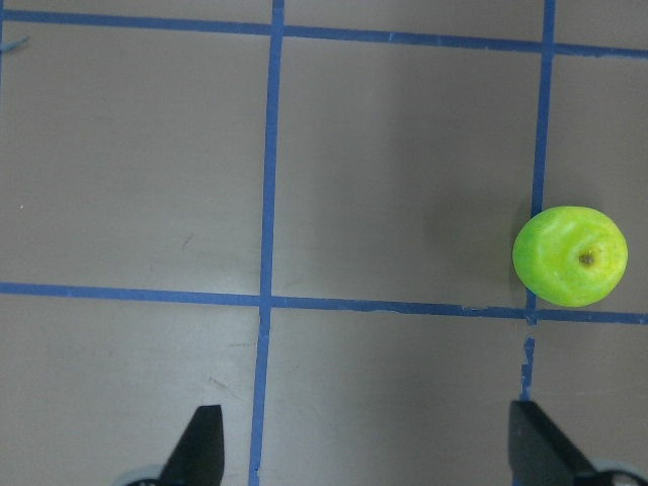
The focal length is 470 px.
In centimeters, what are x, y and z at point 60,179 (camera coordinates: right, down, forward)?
(-23.0, -5.6, 40.5)

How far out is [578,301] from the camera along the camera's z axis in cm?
36.5

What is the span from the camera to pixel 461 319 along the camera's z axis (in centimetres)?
42.4

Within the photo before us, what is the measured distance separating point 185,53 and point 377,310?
279mm

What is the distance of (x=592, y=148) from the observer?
0.422m

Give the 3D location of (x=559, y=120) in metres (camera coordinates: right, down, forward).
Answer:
(0.208, -0.111, 0.419)

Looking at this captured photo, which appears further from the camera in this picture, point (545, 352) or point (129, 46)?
point (545, 352)

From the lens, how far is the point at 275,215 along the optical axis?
0.413m

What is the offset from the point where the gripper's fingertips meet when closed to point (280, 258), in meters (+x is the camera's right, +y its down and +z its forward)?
(-0.053, -0.045, 0.255)

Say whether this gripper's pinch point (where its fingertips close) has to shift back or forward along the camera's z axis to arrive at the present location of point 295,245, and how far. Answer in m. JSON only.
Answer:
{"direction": "forward", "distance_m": 0.255}

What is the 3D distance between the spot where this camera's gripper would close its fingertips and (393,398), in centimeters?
28.0

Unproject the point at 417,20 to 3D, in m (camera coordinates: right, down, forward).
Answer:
(0.080, -0.197, 0.411)

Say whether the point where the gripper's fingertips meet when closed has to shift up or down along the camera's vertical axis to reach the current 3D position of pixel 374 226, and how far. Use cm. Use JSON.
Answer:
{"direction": "up", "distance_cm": 7.4}

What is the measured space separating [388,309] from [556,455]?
0.307 m

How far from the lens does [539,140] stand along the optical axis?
419 millimetres

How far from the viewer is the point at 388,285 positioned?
1.377 feet

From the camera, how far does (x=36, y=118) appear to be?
40.2 cm

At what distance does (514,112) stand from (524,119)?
0.011 metres

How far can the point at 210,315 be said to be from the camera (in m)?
0.415

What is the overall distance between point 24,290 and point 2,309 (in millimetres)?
26

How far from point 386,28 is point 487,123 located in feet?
0.399

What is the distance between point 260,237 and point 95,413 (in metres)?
0.214

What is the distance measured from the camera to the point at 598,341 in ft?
1.410
